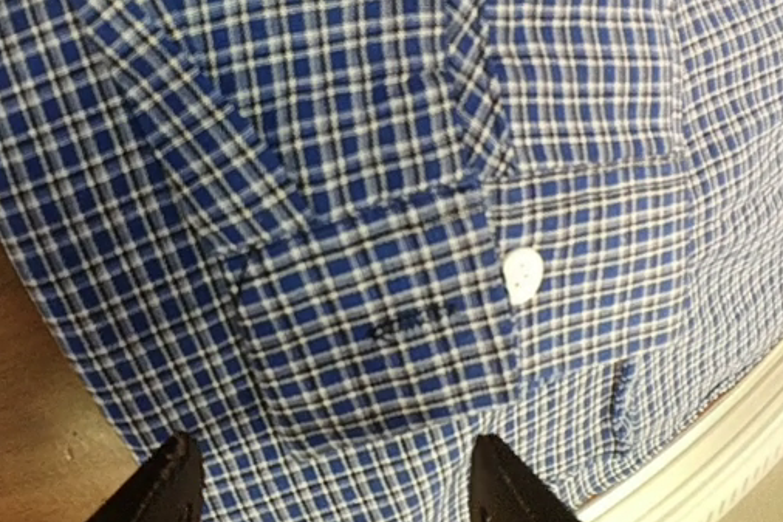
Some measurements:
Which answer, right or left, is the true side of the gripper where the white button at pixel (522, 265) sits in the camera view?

right

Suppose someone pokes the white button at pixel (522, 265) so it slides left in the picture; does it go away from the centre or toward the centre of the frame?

toward the centre

